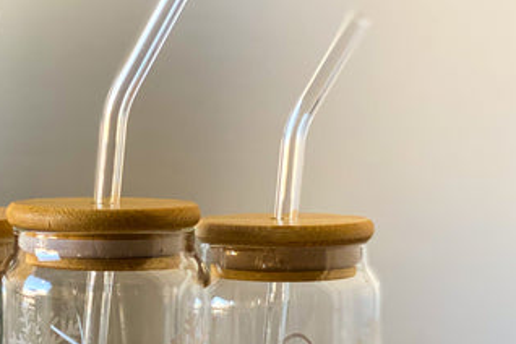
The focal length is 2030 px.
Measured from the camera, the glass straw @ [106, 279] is 0.740 metres away.
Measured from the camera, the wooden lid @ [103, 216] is 0.720 metres away.
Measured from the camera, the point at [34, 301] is 0.745 metres away.
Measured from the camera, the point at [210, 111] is 0.966 metres away.
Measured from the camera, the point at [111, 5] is 0.967 metres away.
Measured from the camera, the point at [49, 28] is 0.973 metres away.
